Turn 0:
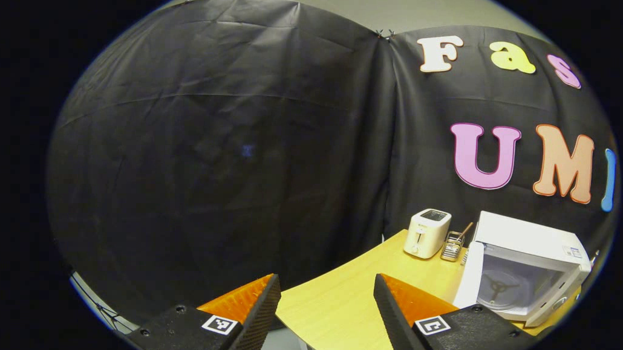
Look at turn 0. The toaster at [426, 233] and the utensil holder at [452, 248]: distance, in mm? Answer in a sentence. The direct distance between the toaster at [426, 233] and the utensil holder at [452, 248] works out to 140 millimetres.
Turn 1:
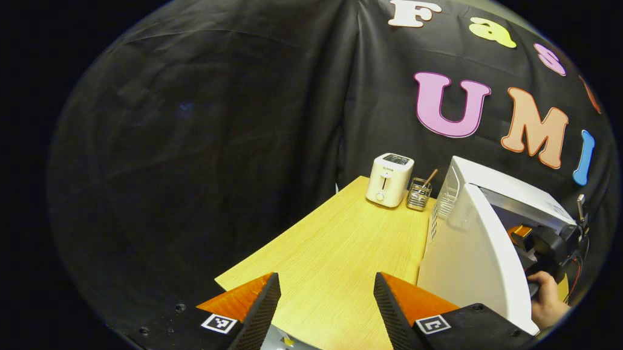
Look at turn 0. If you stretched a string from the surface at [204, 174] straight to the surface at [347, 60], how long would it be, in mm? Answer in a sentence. distance from the surface at [204, 174] to the surface at [347, 60] is roughly 787 millimetres
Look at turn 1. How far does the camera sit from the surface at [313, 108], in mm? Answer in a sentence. The scene depth at the surface at [313, 108] is 737 millimetres.
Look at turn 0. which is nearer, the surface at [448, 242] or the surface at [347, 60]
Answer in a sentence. Of the surface at [448, 242] and the surface at [347, 60], the lower depth value goes to the surface at [448, 242].
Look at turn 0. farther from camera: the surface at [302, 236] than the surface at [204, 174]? Yes
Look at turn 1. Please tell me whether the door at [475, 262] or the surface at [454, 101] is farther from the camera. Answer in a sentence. Of the door at [475, 262] and the surface at [454, 101], the one sitting further away is the surface at [454, 101].
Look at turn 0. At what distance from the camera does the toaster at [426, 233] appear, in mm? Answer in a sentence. The toaster at [426, 233] lies at roughly 532 millimetres from the camera.
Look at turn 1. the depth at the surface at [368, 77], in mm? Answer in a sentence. The surface at [368, 77] appears at a camera distance of 758 millimetres.
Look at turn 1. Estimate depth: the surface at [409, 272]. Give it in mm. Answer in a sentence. From where the picture was taken, the surface at [409, 272] is about 335 millimetres away.
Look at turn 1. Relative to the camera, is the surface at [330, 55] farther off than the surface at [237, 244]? Yes
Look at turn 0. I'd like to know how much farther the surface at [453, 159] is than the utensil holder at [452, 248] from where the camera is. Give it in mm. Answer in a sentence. Taking the utensil holder at [452, 248] as the reference, the surface at [453, 159] is farther away by 170 millimetres.
